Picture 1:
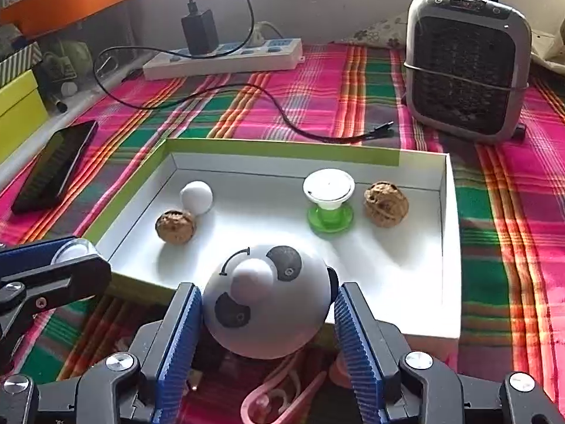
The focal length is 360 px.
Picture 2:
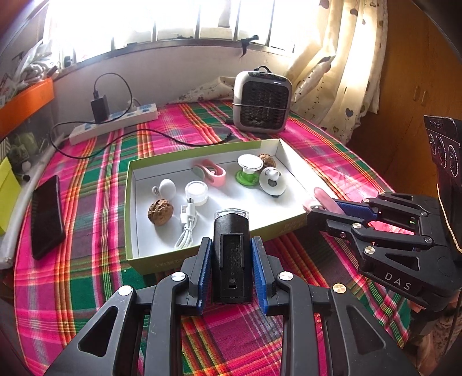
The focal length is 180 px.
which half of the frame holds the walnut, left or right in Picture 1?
right
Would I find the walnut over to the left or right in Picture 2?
left
